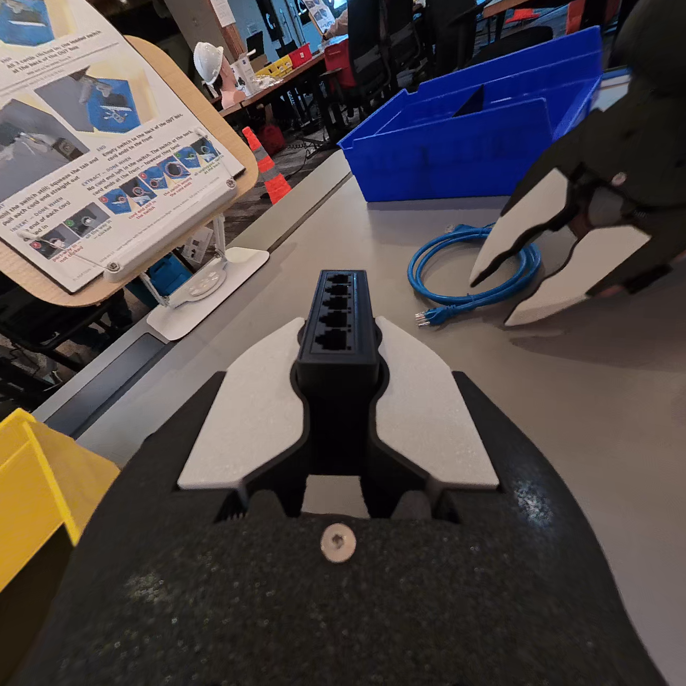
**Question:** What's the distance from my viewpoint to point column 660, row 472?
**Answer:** 15.6 cm

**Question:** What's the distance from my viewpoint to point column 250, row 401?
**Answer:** 8.2 cm

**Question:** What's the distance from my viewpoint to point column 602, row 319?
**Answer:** 22.3 cm

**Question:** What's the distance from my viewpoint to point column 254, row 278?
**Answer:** 49.0 cm

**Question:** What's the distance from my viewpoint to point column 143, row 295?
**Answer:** 212.7 cm

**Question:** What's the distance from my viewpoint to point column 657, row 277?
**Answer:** 18.3 cm

